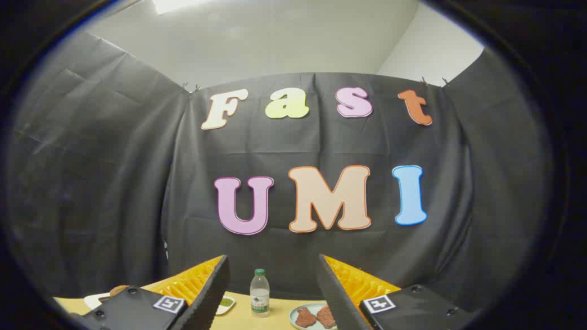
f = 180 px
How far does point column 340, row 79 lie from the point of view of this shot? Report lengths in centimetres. 93.5 cm
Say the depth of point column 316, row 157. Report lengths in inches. 32.1 in
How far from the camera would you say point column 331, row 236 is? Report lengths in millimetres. 705 mm
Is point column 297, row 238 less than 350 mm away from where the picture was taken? no
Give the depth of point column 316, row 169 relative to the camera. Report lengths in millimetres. 799 mm
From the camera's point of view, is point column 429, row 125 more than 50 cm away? yes
